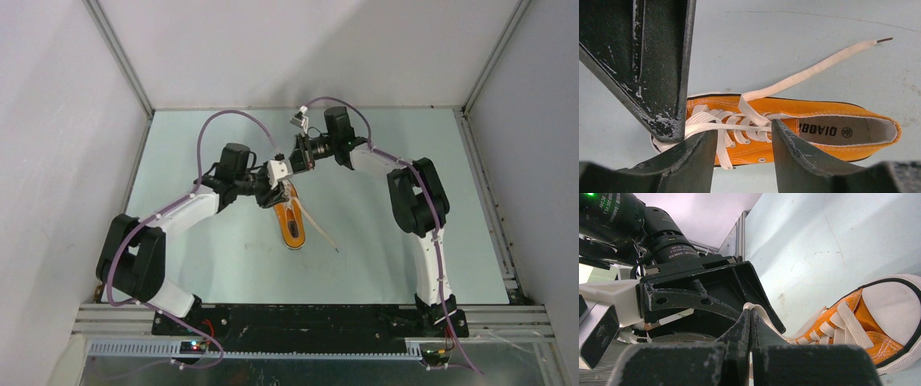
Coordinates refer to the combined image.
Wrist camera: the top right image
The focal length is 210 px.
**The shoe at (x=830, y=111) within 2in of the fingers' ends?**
no

